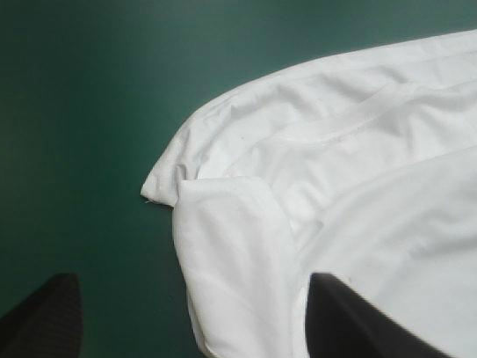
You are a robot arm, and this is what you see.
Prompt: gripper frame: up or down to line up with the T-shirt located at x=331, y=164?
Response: down

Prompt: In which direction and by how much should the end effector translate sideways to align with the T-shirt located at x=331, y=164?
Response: 135 mm right

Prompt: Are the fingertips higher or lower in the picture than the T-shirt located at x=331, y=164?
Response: lower

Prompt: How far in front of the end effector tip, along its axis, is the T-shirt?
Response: 297 mm

